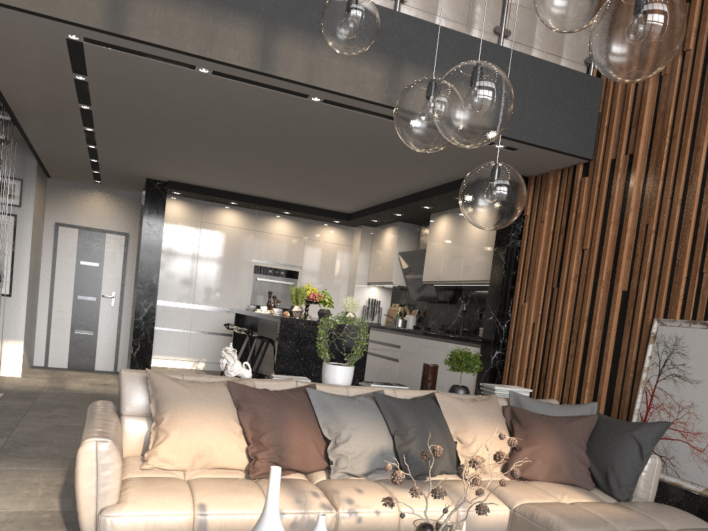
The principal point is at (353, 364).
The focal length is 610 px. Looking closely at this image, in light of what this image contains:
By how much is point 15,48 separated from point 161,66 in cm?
91

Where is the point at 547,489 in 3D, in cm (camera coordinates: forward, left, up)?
(344, -110, -72)

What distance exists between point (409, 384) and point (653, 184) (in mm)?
3497

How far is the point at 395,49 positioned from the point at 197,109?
1579 millimetres

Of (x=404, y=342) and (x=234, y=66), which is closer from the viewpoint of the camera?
(x=234, y=66)

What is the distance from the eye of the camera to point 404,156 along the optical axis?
5.21 meters

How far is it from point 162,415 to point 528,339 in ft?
10.9

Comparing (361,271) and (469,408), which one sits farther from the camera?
(361,271)

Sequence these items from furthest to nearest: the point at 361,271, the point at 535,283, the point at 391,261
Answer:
the point at 361,271 > the point at 391,261 > the point at 535,283

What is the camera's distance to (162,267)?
8092 millimetres

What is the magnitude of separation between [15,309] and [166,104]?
418cm

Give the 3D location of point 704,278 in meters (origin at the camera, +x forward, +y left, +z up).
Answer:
(3.71, -2.15, 0.53)

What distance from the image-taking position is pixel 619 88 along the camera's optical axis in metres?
4.46

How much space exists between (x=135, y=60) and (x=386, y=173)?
8.87ft

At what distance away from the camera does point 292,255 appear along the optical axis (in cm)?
872

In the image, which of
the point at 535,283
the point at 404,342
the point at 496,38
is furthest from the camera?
the point at 404,342

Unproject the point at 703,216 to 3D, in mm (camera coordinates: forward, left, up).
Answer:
(3744, -2162, 911)

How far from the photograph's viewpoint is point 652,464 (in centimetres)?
360

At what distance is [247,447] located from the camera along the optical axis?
3.14 meters

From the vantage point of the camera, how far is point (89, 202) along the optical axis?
8.64m

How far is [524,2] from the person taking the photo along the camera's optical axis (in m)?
4.38

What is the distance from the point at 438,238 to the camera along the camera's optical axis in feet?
23.0

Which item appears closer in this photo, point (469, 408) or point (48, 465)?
point (469, 408)
